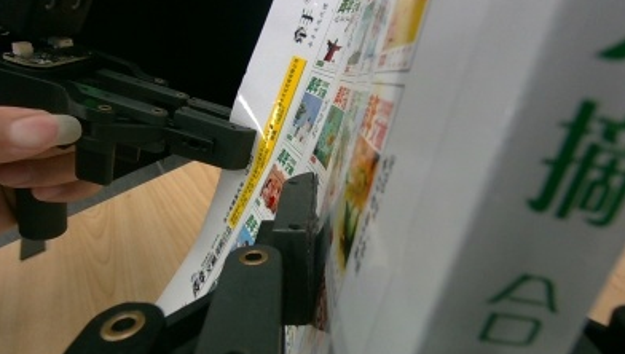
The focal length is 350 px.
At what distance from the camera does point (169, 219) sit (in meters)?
0.331

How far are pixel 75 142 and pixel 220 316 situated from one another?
13.2 cm

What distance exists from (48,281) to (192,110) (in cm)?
23.1

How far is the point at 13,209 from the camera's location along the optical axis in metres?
0.202

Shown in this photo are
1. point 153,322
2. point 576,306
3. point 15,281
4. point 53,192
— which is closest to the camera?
point 576,306

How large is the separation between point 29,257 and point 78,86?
0.249 metres

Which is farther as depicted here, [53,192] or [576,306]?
[53,192]

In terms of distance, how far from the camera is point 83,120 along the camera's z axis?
150 mm

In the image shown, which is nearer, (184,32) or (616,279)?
(616,279)

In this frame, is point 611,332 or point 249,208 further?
point 249,208

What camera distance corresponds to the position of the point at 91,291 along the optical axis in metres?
0.277

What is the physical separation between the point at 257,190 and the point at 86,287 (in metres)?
0.204

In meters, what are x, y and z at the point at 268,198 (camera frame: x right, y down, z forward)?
(-0.021, 0.010, 0.166)

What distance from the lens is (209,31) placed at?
1.203 meters

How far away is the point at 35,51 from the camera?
16.4 cm

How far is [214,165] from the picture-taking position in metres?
0.179

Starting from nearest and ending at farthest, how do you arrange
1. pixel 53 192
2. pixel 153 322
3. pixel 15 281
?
pixel 153 322
pixel 53 192
pixel 15 281

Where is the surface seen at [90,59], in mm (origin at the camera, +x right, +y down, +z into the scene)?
(-117, -62, 184)

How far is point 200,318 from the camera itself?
0.076m

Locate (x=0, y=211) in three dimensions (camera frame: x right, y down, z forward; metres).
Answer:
(-0.176, 0.019, 0.199)

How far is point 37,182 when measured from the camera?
0.585ft

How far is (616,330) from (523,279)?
3.8 cm

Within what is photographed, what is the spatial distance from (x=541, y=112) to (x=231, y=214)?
0.169 meters
